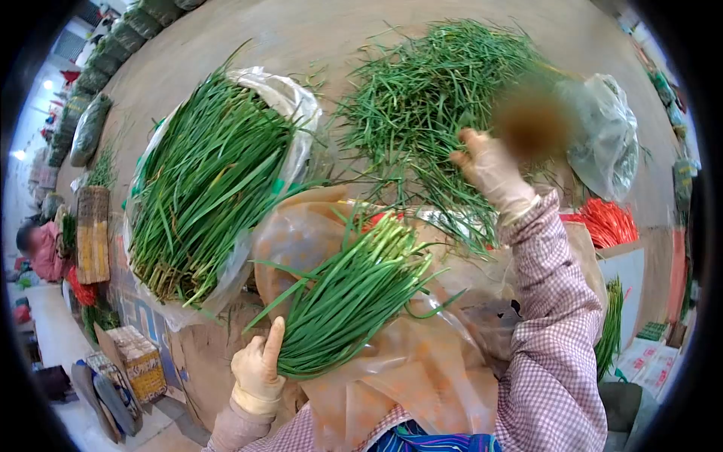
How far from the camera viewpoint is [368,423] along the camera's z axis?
0.527 feet

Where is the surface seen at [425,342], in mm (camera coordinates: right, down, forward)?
(79, 128, 228)

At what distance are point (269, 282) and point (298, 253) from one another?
0.056 meters

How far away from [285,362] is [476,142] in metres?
0.406

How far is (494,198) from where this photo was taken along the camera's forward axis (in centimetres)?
25.6

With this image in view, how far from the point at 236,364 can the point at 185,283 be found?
0.704 ft

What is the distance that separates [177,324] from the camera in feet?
1.127

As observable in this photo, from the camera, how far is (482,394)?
166 millimetres

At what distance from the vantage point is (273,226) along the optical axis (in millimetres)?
280

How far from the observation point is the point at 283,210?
0.958ft

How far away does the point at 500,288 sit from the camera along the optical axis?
1.407 feet

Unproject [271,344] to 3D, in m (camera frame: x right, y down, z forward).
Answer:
(-0.107, 0.149, 0.257)

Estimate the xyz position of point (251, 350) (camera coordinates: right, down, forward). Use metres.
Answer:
(-0.145, 0.171, 0.268)

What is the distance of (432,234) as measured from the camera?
0.631 metres

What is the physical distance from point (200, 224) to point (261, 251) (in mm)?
161

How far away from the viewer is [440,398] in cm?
17.8

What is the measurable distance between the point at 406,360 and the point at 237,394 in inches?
10.31

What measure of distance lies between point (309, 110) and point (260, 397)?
50.7 cm
